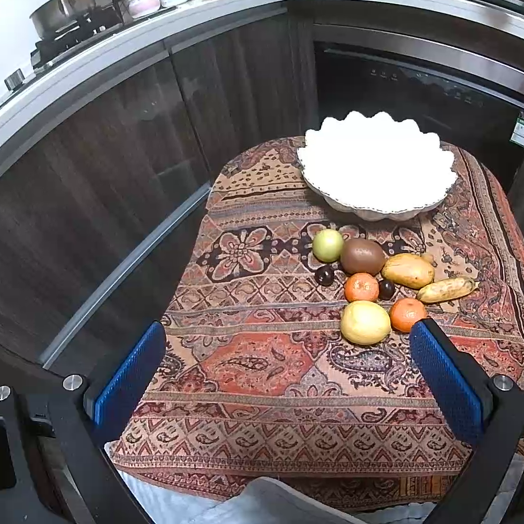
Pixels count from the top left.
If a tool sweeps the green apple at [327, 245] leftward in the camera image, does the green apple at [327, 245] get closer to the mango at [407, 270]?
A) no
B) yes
A)
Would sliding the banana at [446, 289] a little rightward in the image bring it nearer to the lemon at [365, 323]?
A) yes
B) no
B)
